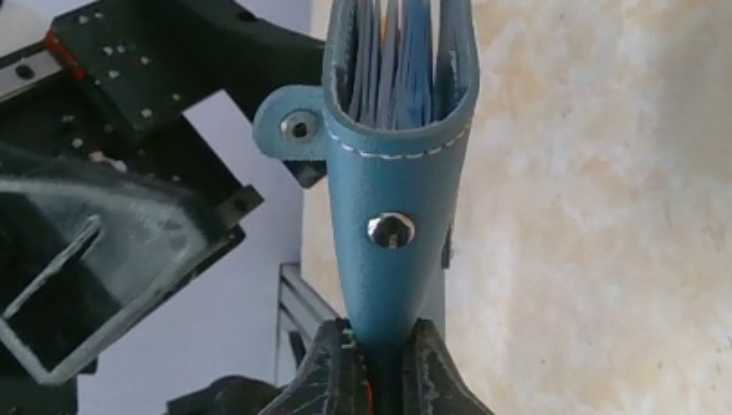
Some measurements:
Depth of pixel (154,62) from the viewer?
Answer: approximately 276 mm
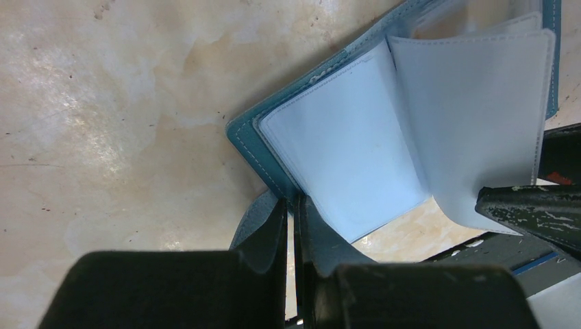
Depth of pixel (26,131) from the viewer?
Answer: approximately 104 mm
